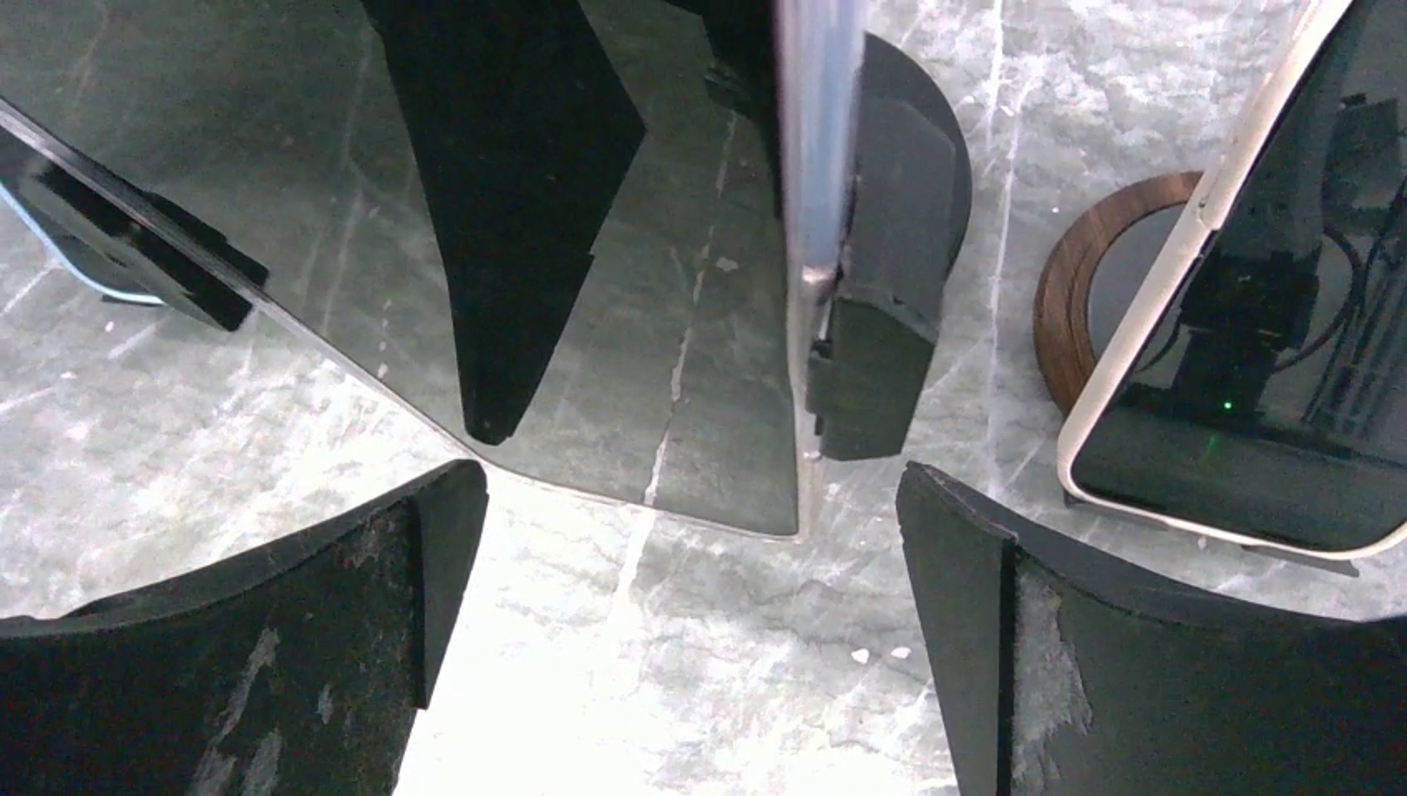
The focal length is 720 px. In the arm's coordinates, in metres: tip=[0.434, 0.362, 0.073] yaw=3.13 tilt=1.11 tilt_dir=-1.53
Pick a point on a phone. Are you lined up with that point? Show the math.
Phone: pixel (1233, 435)
Where the gripper would land if lowered vertically: (721, 508)
Error right in the picture ≈ 0.120 m
Error up in the picture ≈ 0.011 m
Picture right, in the arm's axes = (cos(yaw), sin(yaw)) = (cos(3.13), sin(3.13)) = (-1.000, 0.012)
Picture up, in the arm's axes = (-sin(yaw), cos(yaw)) = (-0.012, -1.000)
Move = error right × picture right + error up × picture up = 0.120 × (-1.000, 0.012) + 0.011 × (-0.012, -1.000) = (-0.120, -0.010) m
New position = tip + move = (0.434, 0.362) + (-0.120, -0.010) = (0.314, 0.352) m
Length of the move = √((-0.120)² + (-0.010)²) = 0.120 m
Lined up (within 0.02 m)? 0.120 ≥ 0.02, so no
